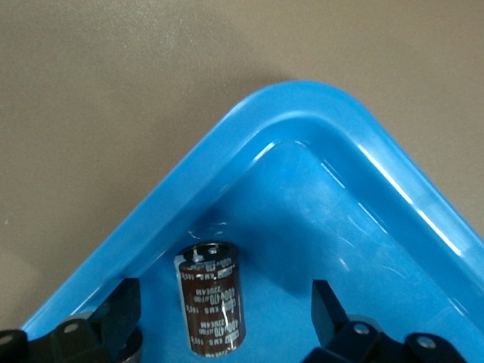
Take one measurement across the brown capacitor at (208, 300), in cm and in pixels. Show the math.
Actual size ≈ 2.6 cm
Edges: (182, 303), (240, 297)
Apparent size = √((240 - 182)² + (303 - 297)²) = 58 px
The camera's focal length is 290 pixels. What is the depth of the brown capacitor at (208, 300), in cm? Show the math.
Distance = focal length × actual size / apparent size = 290 × 2.6 / 58 = 13.0 cm
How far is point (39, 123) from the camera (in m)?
0.15
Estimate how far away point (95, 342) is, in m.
0.09
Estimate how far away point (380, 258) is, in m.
0.15
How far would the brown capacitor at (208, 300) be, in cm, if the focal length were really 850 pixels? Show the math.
Distance = focal length × actual size / apparent size = 850 × 2.6 / 58 = 38.1 cm
